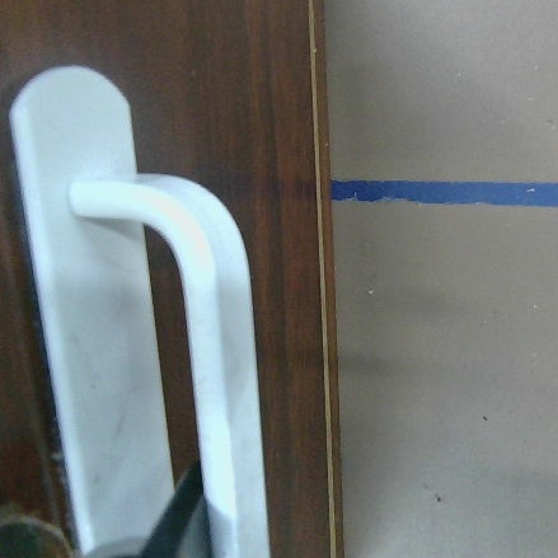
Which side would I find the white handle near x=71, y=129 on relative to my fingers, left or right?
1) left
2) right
1
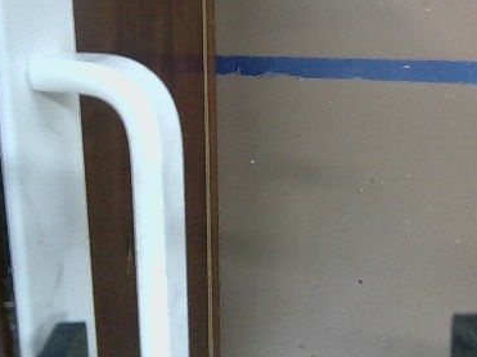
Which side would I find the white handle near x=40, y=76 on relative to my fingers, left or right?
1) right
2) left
2
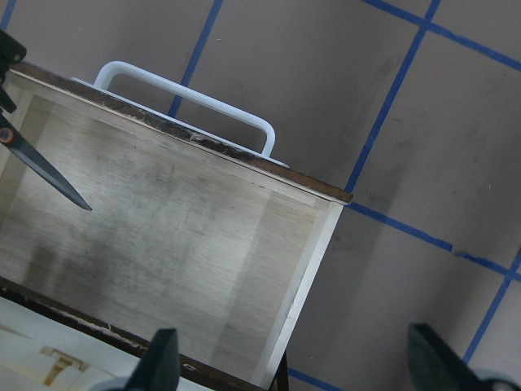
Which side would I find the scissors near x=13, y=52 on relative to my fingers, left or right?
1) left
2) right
1
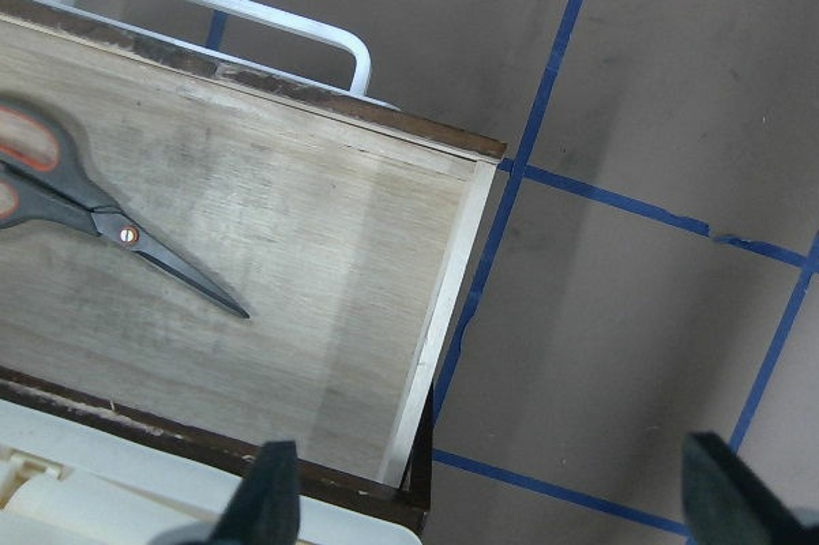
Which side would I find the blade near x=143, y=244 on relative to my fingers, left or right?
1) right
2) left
2
